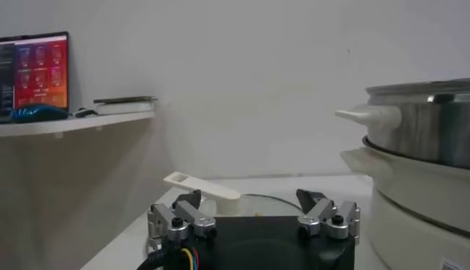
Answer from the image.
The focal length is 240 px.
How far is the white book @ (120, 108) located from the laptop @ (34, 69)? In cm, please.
32.9

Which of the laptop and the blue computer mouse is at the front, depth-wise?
blue computer mouse

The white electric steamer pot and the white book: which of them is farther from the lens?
white book

